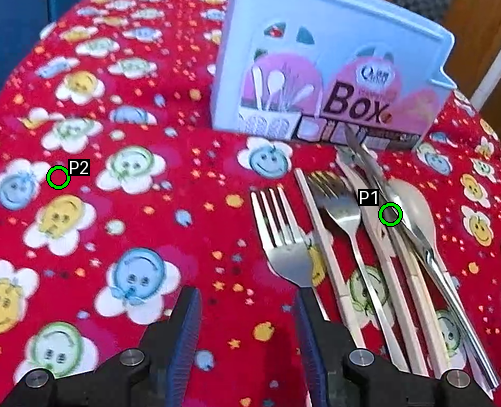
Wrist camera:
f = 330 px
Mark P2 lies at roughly 6.7 in from the camera.
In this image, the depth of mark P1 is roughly 7.6 in.
